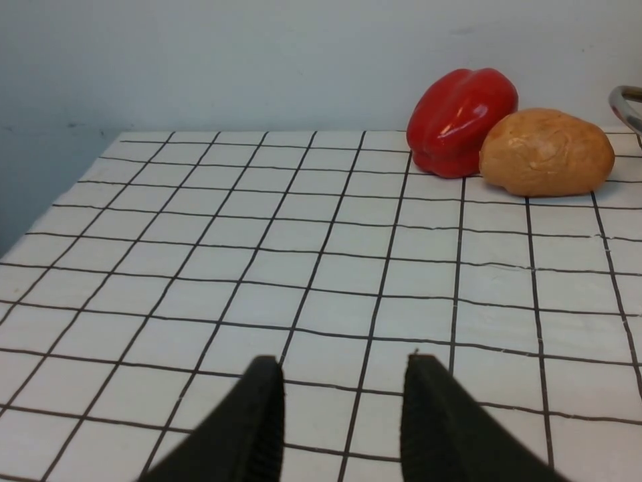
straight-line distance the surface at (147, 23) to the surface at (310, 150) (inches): 7.2
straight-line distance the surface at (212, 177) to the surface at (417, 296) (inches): 8.9
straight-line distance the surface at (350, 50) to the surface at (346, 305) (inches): 10.5
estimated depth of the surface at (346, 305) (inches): 14.5
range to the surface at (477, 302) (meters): 0.363
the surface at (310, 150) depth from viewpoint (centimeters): 54.4
